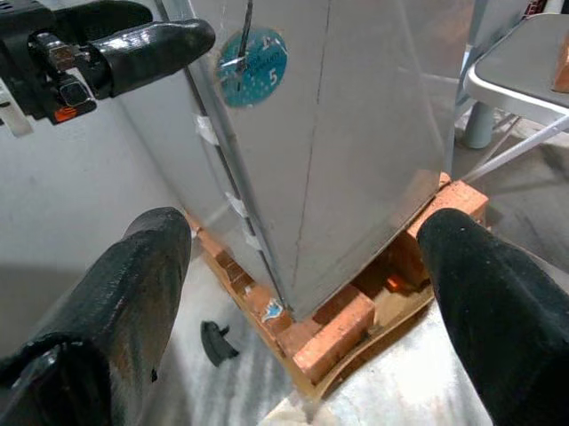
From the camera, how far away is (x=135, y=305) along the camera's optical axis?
64mm

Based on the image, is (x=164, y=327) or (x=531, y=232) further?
(x=531, y=232)

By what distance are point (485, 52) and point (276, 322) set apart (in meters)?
0.73

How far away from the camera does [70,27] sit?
22.0 centimetres

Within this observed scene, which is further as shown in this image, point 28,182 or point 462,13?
point 28,182

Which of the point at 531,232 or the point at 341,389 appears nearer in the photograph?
the point at 341,389

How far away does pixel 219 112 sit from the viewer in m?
0.31

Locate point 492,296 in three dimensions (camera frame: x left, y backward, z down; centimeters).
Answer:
(-4.1, -6.9, 1.8)

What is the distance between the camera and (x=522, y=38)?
791 millimetres

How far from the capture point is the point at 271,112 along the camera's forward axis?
1.131 feet

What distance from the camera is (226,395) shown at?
78.7 centimetres

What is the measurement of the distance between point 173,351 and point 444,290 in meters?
0.90

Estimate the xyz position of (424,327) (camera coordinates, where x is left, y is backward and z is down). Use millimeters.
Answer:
(-314, -792, 270)

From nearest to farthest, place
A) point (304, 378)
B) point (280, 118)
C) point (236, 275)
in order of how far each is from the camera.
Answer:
1. point (280, 118)
2. point (304, 378)
3. point (236, 275)

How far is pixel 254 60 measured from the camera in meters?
0.30

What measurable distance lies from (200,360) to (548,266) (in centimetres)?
84.5

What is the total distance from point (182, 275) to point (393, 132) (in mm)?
480

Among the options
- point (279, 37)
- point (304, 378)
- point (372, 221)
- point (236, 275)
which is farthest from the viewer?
point (236, 275)

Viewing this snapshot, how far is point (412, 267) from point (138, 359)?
2.654ft

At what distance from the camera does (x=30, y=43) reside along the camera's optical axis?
0.18 m

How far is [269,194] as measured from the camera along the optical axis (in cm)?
40.8

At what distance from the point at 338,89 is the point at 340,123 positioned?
1.81 inches

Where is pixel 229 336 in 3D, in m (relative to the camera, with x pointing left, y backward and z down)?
(0.129, -0.867, 0.316)
